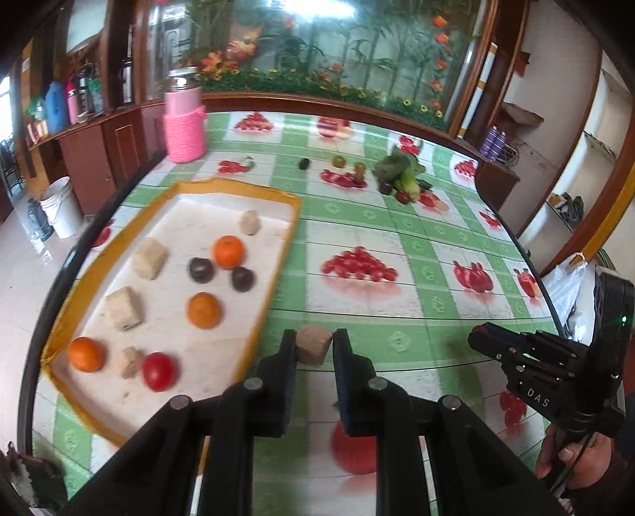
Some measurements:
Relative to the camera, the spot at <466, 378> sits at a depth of 21 cm.
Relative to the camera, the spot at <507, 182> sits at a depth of 117 cm.
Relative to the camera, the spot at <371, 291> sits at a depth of 27 cm.
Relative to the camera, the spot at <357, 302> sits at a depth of 25 cm.
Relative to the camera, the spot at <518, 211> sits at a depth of 122 cm.
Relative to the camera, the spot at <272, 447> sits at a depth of 15 cm.
